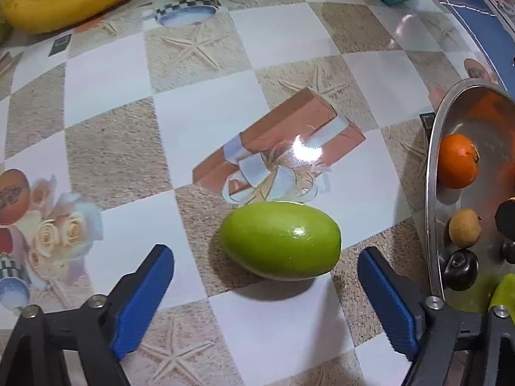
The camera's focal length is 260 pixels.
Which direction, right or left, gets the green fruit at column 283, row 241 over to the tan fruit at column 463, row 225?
right
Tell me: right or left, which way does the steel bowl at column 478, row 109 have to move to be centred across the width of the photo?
left
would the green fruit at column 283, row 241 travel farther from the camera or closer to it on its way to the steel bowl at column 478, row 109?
farther
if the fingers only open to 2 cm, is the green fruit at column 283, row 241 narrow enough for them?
nope
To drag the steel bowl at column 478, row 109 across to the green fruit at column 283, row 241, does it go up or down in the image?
down
